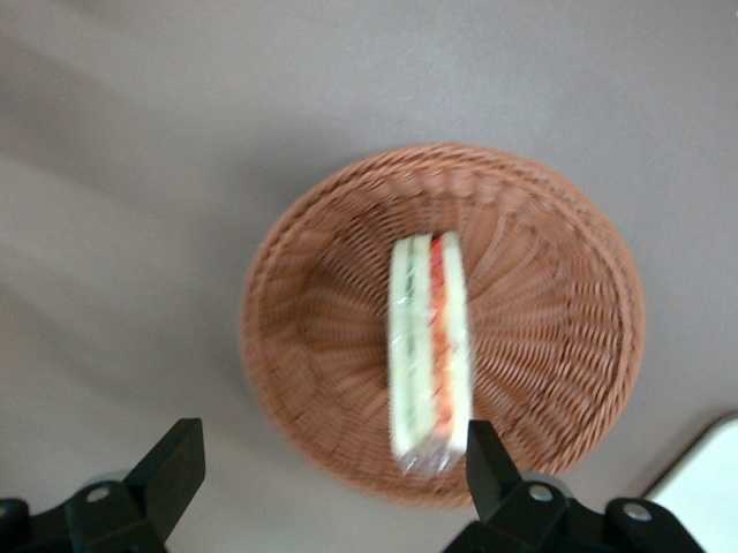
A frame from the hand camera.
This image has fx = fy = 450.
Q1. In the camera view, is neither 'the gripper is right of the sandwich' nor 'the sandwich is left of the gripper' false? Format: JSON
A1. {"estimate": "no"}

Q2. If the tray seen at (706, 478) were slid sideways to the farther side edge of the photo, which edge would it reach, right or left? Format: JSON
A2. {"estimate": "left"}

